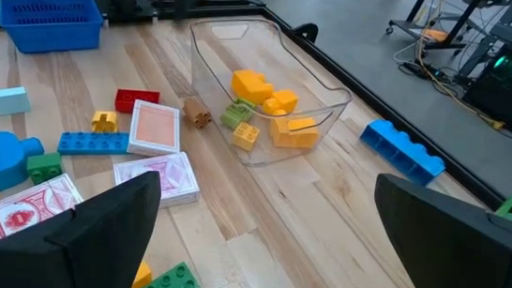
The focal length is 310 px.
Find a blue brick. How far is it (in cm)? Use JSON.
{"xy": [421, 165], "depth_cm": 46.6}
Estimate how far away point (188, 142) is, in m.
0.450
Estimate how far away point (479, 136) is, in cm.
227.9
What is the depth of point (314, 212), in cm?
40.4
